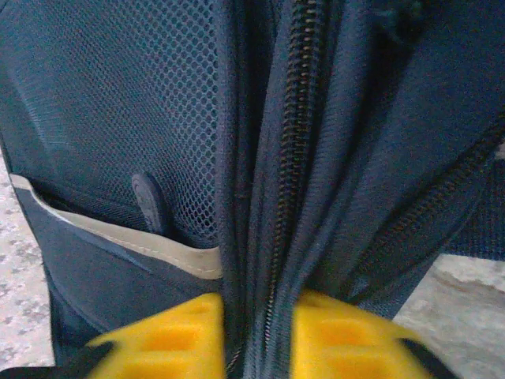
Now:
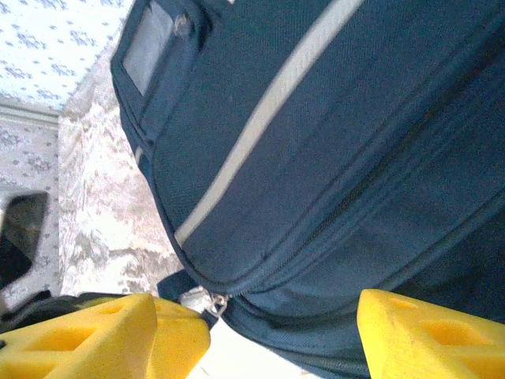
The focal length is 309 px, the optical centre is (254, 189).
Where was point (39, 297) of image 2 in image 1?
moved
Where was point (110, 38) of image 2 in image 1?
out of view
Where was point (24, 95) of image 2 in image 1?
out of view
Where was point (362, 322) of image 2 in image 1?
on the gripper
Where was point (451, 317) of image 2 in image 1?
on the gripper
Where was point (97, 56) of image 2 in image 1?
out of view
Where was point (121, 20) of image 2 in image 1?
out of view
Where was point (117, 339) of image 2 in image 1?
on the gripper
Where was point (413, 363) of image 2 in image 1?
on the gripper
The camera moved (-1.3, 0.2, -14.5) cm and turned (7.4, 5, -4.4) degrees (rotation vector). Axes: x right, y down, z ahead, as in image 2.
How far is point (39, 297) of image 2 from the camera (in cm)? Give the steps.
Same point in image 1: it moved, so can't triangulate
Depth by eye: about 13.3 cm
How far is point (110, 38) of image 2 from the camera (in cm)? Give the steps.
Same point in image 1: out of view, so can't triangulate
Depth by eye: about 55.6 cm
